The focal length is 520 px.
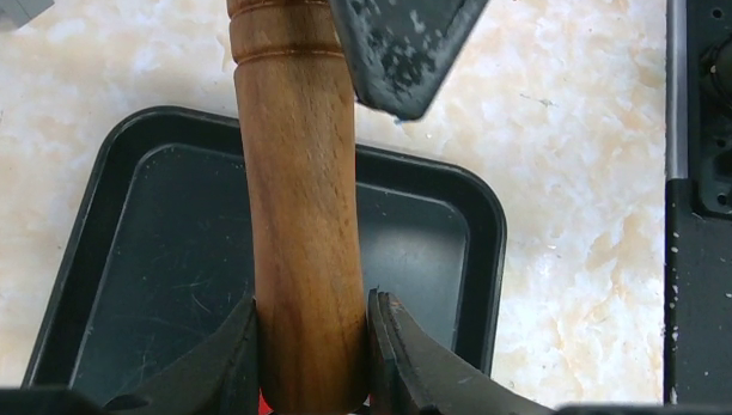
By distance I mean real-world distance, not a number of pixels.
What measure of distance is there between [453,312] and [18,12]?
1.098 ft

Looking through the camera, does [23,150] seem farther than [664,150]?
No

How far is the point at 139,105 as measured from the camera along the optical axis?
1.065ft

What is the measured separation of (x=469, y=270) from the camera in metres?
0.319

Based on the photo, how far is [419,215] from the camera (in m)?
0.328

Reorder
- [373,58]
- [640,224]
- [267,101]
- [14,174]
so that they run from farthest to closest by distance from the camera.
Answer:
[640,224], [14,174], [267,101], [373,58]

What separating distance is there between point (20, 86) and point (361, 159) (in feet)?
0.735

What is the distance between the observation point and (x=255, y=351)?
0.366ft

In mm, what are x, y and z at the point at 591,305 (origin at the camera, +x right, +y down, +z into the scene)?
(139, 61, 328)

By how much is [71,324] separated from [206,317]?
74mm

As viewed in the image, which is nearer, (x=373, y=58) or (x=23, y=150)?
(x=373, y=58)

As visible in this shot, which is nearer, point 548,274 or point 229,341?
point 229,341

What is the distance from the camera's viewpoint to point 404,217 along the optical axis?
12.86 inches

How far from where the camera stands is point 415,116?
92 mm

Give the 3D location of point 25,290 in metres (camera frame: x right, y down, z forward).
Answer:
(-0.198, 0.048, 0.281)

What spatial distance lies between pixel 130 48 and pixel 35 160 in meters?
0.096

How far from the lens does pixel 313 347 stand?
0.116 metres

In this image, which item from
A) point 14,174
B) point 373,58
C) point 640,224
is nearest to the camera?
point 373,58

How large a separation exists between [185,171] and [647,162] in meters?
0.305

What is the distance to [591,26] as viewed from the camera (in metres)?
0.391

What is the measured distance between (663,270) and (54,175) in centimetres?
38.8

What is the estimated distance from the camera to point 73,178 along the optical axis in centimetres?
30.4

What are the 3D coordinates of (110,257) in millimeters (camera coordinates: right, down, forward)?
(-152, 30, 294)
